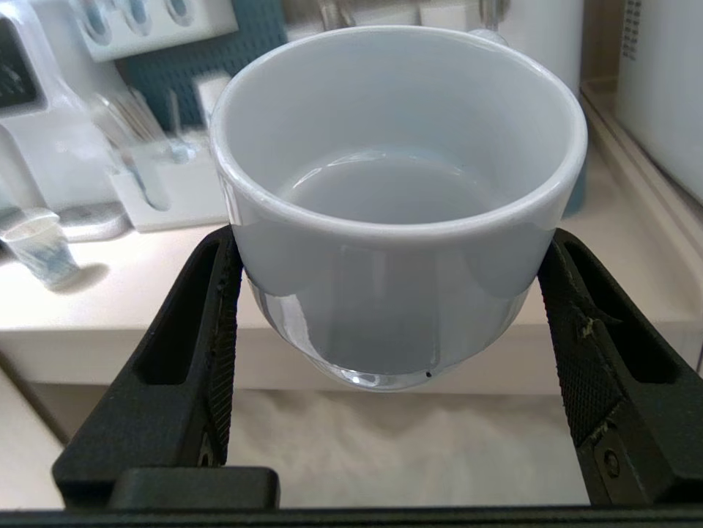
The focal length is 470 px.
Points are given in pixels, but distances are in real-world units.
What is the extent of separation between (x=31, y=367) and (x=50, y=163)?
0.367 metres

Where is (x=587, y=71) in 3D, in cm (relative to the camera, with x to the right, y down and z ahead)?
(42.9, -34.9, 86.0)

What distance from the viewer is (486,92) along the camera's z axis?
0.120 m

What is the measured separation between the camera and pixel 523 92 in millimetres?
111

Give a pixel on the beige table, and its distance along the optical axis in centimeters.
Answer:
[122, 292], 60.6 centimeters

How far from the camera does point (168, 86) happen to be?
0.790 meters

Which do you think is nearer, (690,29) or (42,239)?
(690,29)

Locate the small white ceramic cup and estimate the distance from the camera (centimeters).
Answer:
[396,213], 13.2 centimeters

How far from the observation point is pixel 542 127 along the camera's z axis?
0.351ft

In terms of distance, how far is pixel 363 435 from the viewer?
2.376 ft

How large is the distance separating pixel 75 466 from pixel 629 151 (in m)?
0.687

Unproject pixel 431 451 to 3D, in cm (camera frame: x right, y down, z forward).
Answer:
(11.7, 27.4, 69.6)

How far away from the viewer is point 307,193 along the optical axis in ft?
0.437

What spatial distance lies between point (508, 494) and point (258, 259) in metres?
0.722

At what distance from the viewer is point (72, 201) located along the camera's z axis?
2.777 ft

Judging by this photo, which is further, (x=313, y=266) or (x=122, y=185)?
(x=122, y=185)

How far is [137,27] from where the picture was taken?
2.173ft

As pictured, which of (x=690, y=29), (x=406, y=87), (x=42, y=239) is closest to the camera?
(x=406, y=87)
